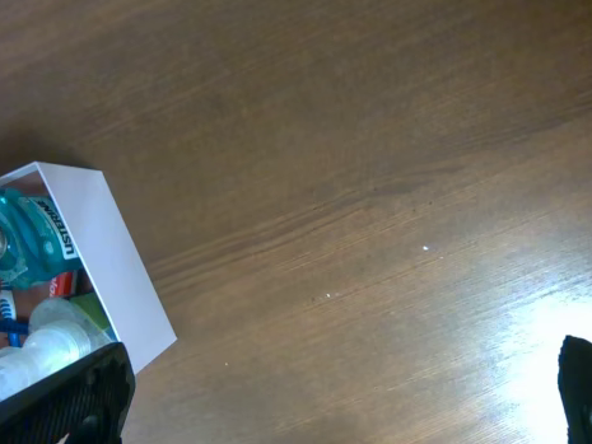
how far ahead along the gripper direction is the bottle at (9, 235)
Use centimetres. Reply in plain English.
Approx. 18.0 centimetres.

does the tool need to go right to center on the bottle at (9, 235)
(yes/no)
no

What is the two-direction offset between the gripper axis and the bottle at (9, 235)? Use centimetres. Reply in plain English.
It's 22.4 centimetres to the left and 6.0 centimetres down in the gripper's frame.

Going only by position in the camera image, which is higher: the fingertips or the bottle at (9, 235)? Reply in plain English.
The bottle at (9, 235) is higher in the camera image.

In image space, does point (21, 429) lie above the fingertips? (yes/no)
No.

